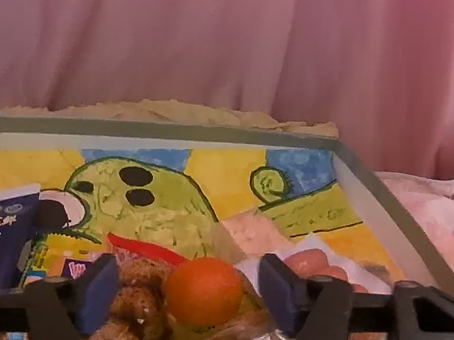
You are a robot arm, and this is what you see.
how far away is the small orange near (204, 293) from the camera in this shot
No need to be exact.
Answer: 7 inches
